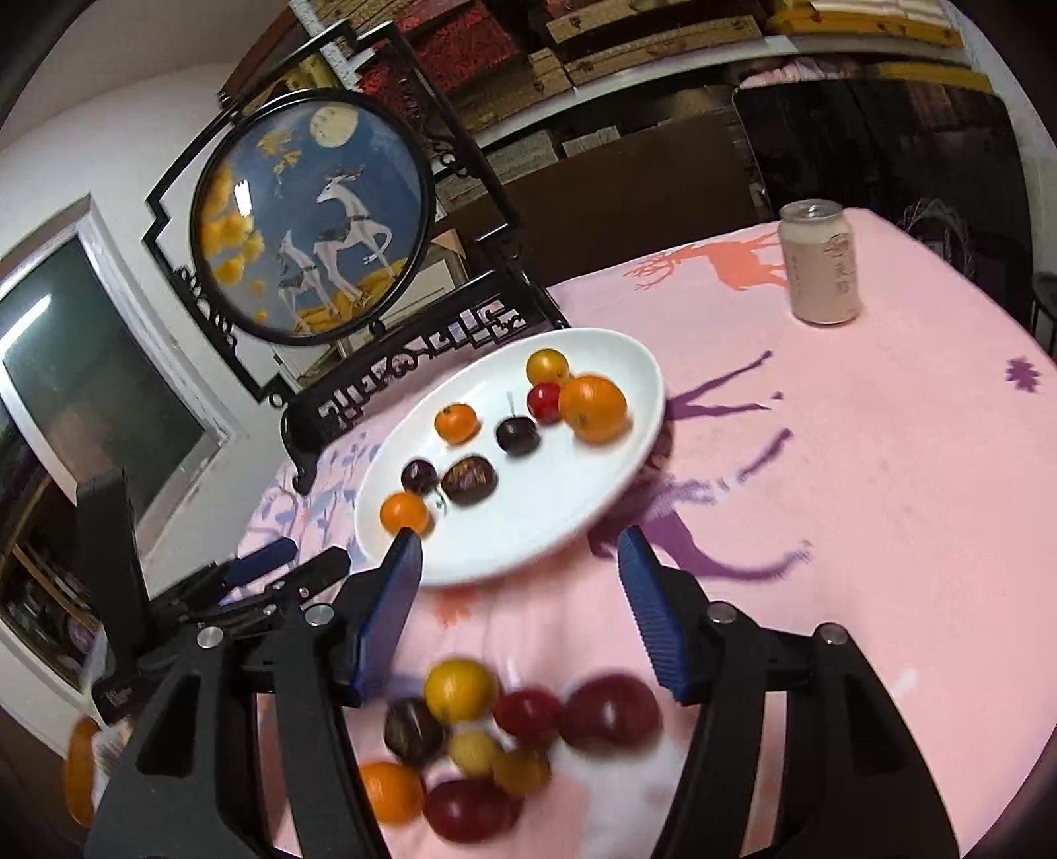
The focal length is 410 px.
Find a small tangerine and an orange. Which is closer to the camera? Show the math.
Small tangerine: pixel (456, 423), depth ≈ 34.6 cm
Orange: pixel (404, 513), depth ≈ 27.3 cm
Comparison: 27.3 < 34.6
Answer: orange
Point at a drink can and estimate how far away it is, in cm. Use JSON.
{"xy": [820, 263], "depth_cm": 21.7}
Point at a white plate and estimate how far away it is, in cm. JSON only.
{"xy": [503, 561], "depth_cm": 19.7}
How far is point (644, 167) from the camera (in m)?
0.833
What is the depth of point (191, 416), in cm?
106.1
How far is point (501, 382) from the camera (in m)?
0.390
